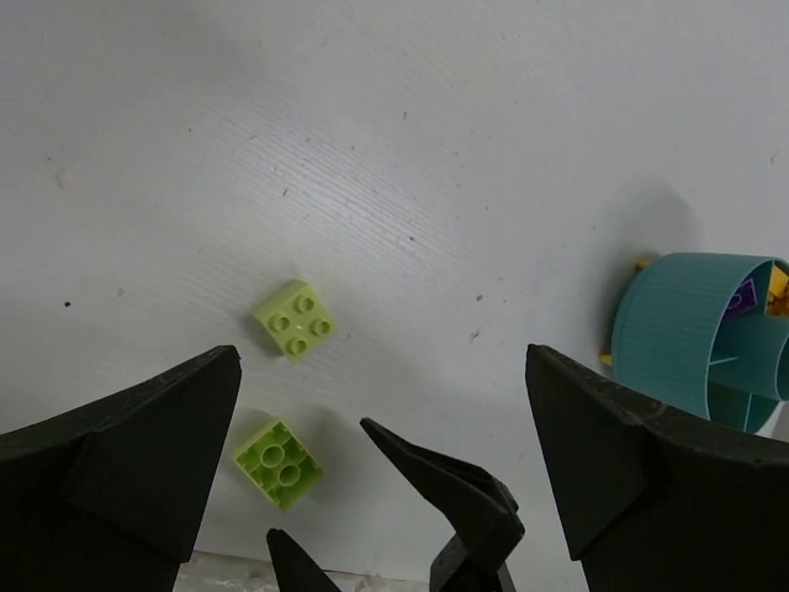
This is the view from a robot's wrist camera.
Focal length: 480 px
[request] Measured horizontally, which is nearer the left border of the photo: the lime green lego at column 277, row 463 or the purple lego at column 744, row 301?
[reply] The lime green lego.
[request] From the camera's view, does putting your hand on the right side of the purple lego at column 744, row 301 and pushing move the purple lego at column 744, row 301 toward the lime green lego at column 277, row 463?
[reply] Yes.
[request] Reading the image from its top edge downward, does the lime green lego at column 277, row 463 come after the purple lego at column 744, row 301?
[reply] Yes.
